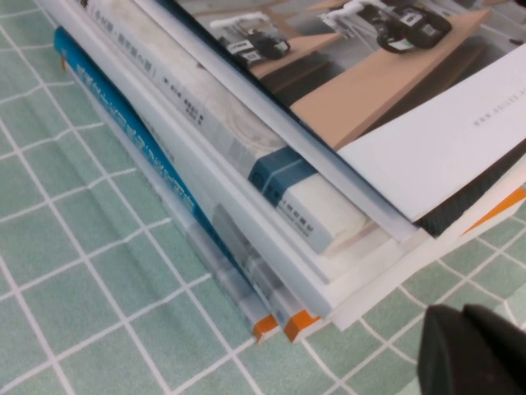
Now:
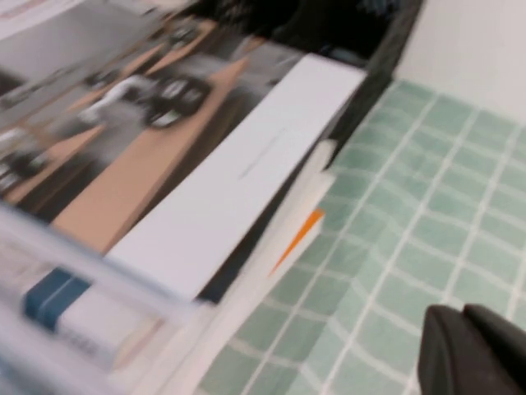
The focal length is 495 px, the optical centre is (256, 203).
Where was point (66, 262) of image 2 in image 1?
[295, 145]
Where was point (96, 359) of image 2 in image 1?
[308, 240]
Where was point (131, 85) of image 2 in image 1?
[369, 3]
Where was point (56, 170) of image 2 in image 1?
[296, 61]
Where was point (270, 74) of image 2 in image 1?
[513, 34]
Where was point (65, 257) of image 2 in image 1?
[295, 141]
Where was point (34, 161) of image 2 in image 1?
[279, 46]
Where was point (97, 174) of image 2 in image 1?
[333, 76]
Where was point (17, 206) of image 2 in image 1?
[260, 81]
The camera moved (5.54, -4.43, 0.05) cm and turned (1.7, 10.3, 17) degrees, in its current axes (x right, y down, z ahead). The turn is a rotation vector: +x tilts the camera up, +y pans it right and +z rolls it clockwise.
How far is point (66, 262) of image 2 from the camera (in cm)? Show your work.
Match in image 1: (295, 145)
Lens distortion: small
Without the rotation = (295, 145) rotated by (-1.7, -10.3, -17) degrees = (190, 164)
Shift in x = 190 − 66 = 124 px
Pixels from centre = 190 − 256 = -66 px
Depth = (focal length × move right − pixels from centre × move ahead) ÷ shift = (495 × 5.54 − (-66) × 0.05) ÷ 124 = (2742.3 − (-3.3)) ÷ 124 = 2745.6 ÷ 124 = 22.1 cm
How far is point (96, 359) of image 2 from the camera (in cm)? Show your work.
Match in image 1: (308, 240)
Lens distortion: small
Without the rotation = (308, 240) rotated by (-1.7, -10.3, -17) degrees = (231, 251)
Shift in x = 231 − 96 = 135 px
Pixels from centre = 231 − 256 = -25 px
Depth = (focal length × move right − pixels from centre × move ahead) ÷ shift = (495 × 5.54 − (-25) × 0.05) ÷ 135 = (2742.3 − (-1.25)) ÷ 135 = 2743.55 ÷ 135 = 20.3 cm
